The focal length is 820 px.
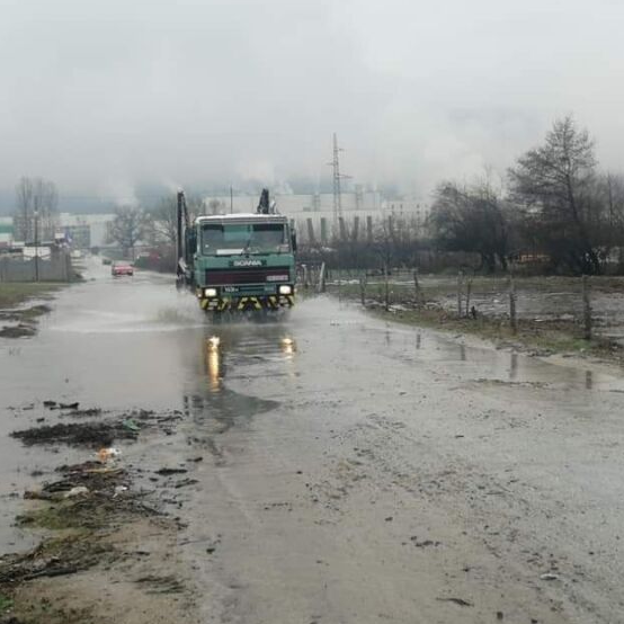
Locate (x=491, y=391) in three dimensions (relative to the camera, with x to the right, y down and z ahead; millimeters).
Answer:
(2462, 1088, 11268)

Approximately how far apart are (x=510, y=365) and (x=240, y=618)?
10134 mm

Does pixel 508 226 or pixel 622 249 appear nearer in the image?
pixel 622 249

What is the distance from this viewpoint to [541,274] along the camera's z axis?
205 ft

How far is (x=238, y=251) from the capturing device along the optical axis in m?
24.1

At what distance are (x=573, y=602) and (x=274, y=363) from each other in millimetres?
10886

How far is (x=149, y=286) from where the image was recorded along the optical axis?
53752mm

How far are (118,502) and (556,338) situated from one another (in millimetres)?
12508

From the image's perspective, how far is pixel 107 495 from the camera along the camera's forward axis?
22.4 feet

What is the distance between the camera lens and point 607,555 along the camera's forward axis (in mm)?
5075

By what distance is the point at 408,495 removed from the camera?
655 cm

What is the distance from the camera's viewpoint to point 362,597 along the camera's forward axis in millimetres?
4590

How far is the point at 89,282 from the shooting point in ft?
228

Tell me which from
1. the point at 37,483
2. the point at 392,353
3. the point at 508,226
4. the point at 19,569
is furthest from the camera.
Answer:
the point at 508,226

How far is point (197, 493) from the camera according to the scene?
683cm

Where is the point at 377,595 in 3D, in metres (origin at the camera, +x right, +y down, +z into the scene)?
(0.37, 1.58, 4.62)

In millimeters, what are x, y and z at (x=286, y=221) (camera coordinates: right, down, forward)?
(-756, -2705, 24469)

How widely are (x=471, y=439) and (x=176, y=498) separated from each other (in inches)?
125

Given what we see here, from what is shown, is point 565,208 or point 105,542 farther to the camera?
point 565,208

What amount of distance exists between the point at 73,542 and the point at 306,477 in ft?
7.26

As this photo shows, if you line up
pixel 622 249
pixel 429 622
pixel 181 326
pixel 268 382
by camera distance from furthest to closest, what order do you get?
1. pixel 622 249
2. pixel 181 326
3. pixel 268 382
4. pixel 429 622

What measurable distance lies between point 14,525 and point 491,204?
7017 centimetres
